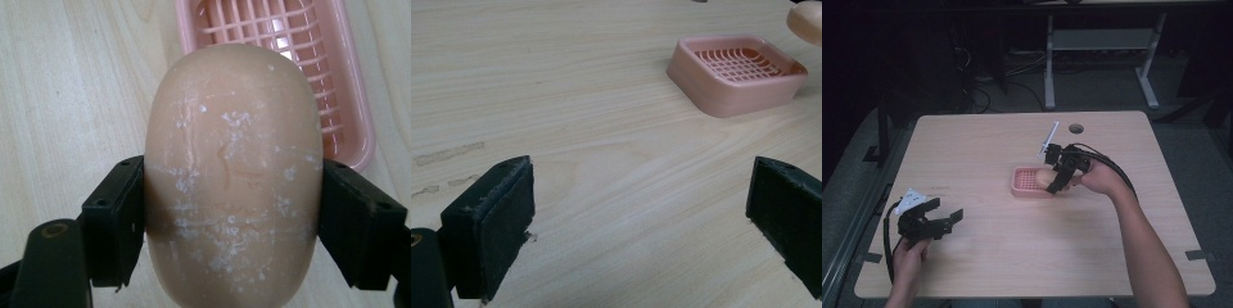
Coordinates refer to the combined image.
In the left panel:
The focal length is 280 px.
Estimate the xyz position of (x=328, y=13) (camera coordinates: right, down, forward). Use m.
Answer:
(0.063, -0.072, 0.143)

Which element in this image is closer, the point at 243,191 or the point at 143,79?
the point at 243,191

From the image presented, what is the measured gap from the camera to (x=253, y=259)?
0.236 feet

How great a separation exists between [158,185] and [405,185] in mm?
165

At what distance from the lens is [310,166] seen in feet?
0.247

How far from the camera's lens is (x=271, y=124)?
70 mm

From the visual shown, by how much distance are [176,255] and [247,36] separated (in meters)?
0.128

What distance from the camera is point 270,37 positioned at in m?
0.158

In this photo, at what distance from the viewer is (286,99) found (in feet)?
0.237

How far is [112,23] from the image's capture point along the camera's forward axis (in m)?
0.176

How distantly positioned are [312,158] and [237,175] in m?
0.023

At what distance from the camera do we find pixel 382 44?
17.5 centimetres

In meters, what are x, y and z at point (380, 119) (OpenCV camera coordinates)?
(0.108, -0.022, 0.173)

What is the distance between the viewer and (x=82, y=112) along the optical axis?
174 millimetres

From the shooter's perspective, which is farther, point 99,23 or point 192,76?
point 99,23

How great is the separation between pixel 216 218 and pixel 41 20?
183mm

